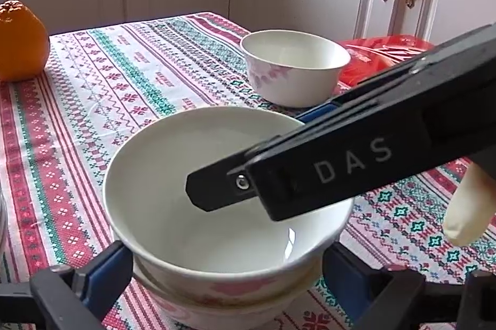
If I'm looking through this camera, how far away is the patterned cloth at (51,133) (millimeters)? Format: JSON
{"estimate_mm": 330}

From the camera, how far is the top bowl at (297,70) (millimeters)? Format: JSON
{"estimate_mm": 343}

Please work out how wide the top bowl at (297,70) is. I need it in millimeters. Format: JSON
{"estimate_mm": 87}

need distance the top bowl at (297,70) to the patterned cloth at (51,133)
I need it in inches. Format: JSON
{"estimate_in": 8.9}

